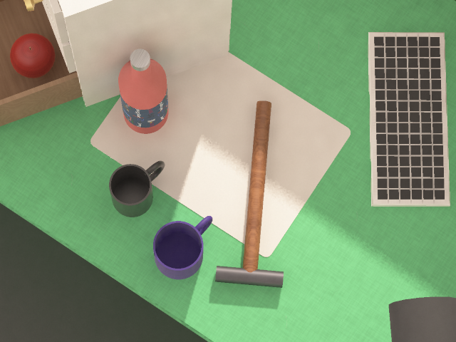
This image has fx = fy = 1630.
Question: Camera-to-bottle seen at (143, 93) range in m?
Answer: Approx. 2.5 m

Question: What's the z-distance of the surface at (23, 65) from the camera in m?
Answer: Approx. 2.7 m

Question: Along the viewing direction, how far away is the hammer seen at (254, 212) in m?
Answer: Approx. 2.7 m

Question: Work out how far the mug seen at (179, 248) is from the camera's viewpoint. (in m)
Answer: Approx. 2.7 m

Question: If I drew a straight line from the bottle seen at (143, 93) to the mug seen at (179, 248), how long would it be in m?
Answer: Approx. 0.3 m

